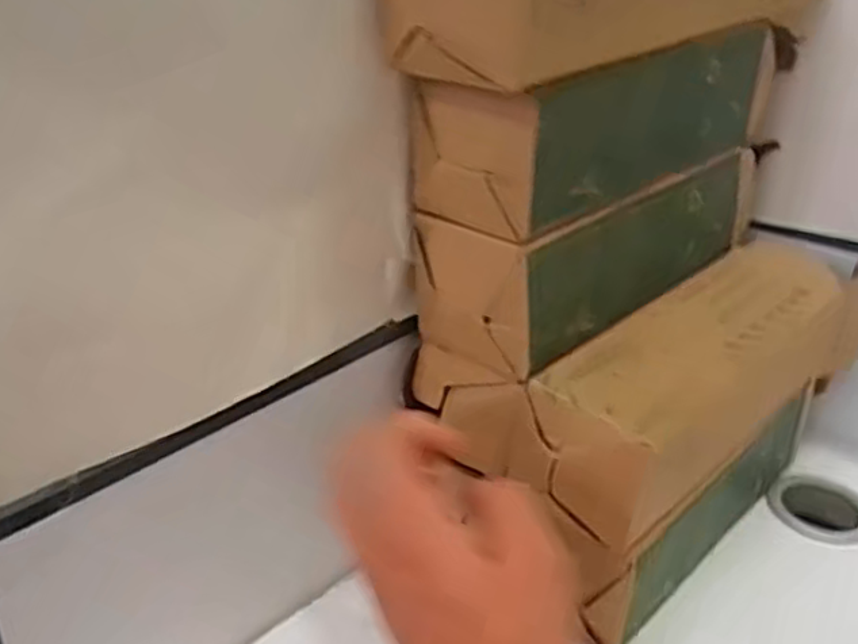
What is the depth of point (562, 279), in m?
0.42
